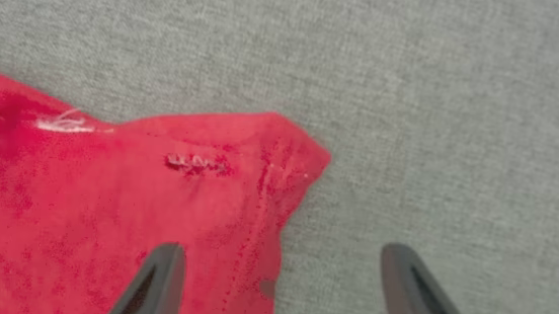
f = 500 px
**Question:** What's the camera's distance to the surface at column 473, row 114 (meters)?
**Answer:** 0.174 m

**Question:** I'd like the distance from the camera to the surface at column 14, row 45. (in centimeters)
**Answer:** 16.0 cm

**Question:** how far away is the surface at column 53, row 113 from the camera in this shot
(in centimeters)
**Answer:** 14.7 cm

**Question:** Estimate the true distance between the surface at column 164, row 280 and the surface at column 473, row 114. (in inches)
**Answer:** 5.0 in

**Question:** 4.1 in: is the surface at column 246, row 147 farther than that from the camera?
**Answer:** yes

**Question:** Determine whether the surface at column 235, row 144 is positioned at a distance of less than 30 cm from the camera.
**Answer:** yes

